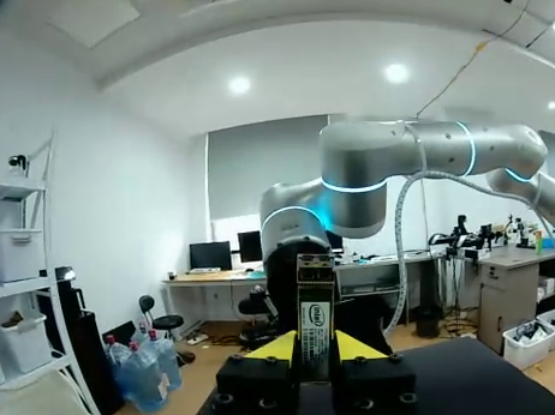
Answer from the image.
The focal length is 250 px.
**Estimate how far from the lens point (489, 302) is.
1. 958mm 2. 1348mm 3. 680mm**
2

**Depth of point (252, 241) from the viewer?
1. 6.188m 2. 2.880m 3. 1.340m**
2

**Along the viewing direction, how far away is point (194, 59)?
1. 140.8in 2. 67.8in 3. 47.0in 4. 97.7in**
2

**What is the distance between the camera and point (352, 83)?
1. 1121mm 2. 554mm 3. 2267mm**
3

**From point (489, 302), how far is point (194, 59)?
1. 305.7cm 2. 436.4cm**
1

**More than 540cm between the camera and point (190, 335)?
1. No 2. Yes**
1

